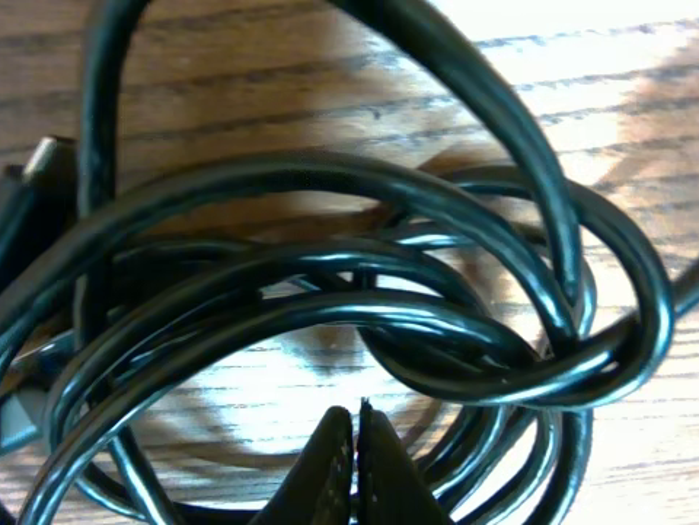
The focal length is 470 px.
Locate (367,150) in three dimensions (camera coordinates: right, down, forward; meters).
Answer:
(0.003, -0.019, 0.081)

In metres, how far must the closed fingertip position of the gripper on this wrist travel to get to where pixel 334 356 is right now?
0.016

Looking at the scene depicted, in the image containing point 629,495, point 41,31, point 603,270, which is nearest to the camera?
point 41,31

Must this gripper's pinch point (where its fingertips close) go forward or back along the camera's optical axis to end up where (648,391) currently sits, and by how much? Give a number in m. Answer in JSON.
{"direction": "forward", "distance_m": 0.026}

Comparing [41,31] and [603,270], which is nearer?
[41,31]

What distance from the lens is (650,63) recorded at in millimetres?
80

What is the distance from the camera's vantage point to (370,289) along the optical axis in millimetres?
78

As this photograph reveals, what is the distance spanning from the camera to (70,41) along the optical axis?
0.068m

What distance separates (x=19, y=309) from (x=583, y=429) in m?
0.098

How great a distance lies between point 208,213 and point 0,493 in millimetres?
86

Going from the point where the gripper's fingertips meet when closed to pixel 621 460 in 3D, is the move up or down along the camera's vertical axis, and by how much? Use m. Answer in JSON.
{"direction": "down", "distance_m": 0.024}

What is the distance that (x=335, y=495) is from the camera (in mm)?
64

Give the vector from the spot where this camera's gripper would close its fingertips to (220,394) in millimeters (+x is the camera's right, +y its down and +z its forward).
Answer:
(-29, -5, 8)

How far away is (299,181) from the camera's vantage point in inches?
2.69

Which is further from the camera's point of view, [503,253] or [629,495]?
[629,495]

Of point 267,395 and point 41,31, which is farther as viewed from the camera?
point 267,395

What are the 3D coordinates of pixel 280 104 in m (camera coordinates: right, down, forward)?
(-0.011, -0.025, 0.076)

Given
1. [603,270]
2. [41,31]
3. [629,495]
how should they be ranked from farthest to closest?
[629,495]
[603,270]
[41,31]

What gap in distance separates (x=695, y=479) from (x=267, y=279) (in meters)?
0.155

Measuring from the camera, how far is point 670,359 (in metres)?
0.117

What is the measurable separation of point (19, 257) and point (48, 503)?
0.041 m

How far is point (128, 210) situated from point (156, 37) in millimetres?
26

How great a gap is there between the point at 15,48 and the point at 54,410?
0.054 meters

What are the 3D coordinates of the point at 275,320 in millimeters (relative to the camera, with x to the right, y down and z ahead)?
(-12, 9, 75)

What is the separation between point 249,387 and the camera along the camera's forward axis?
0.103 metres

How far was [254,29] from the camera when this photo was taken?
0.070m

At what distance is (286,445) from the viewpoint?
0.371 ft
